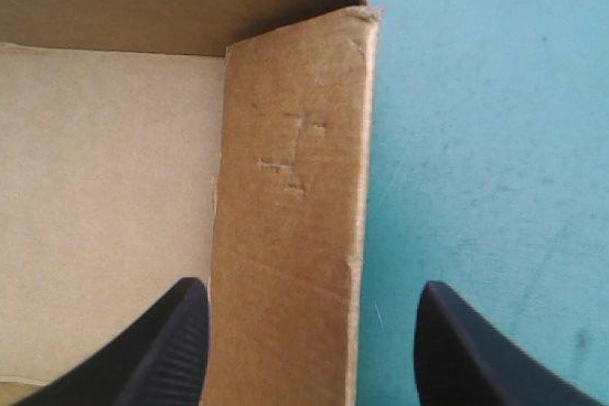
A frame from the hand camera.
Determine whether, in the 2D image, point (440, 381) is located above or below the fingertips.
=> Below.
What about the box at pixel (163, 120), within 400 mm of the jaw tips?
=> Yes.
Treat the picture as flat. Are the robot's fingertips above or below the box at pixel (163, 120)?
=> Below.
